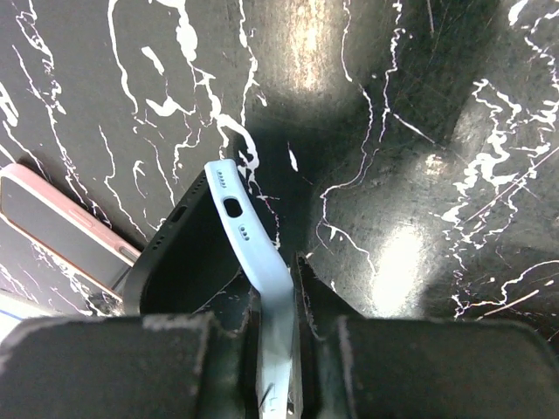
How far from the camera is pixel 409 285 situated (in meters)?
0.17

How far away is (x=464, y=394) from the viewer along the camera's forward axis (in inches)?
1.17

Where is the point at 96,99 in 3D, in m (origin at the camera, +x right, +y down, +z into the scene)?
(-0.089, -0.054, 0.161)

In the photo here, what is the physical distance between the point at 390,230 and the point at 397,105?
0.06m

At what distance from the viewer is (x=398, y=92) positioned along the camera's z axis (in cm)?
11.2

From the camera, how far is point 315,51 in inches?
4.43

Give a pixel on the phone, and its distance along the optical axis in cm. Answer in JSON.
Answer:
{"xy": [189, 261], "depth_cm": 12.2}

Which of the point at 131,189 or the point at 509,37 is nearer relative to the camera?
the point at 509,37

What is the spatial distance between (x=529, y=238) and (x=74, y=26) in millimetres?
200

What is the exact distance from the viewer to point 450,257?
150mm

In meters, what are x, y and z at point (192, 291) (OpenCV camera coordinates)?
(-0.032, 0.028, 0.122)

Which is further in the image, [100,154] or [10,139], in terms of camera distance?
[10,139]

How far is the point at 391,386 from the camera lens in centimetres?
3.0

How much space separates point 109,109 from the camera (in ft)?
0.53

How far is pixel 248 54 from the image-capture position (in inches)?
4.76

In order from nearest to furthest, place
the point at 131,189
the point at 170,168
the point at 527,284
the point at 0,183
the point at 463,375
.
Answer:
the point at 463,375, the point at 527,284, the point at 170,168, the point at 131,189, the point at 0,183

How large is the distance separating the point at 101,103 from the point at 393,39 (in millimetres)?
134

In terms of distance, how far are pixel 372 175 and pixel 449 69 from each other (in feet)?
0.15
